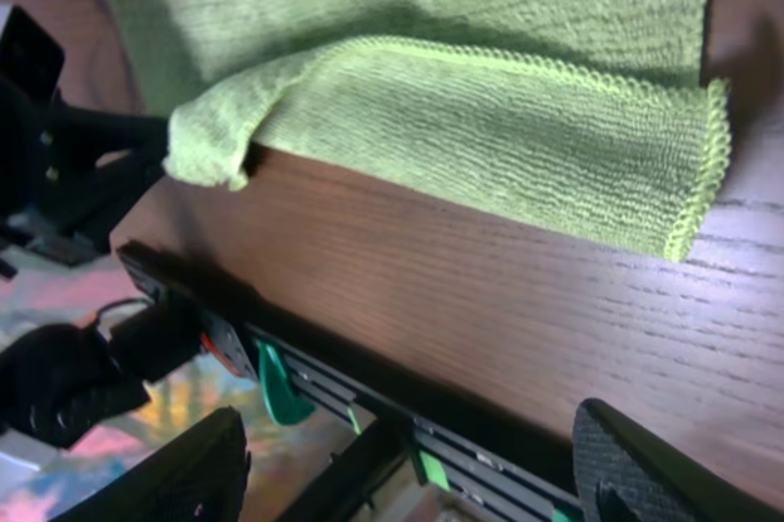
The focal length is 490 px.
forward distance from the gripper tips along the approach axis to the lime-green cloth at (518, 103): 2.8 inches
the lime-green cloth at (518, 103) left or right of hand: right
